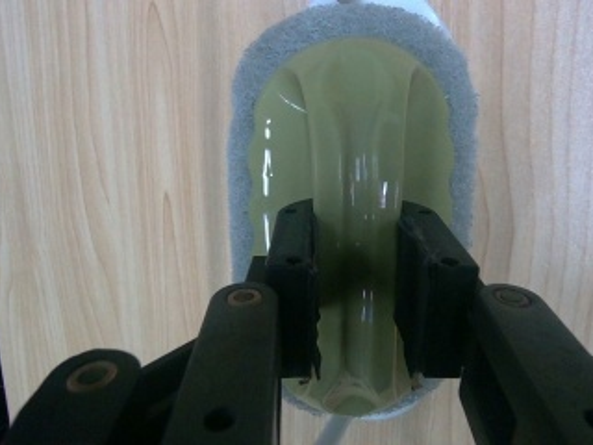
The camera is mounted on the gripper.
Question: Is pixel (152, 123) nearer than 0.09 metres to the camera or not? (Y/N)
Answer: N.

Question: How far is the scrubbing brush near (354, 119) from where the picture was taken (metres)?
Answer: About 0.095 metres.

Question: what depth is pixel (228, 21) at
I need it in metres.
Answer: About 0.190 metres.

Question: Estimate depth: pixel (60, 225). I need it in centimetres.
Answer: About 27.3 centimetres.

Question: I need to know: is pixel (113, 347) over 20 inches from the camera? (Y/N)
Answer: N.

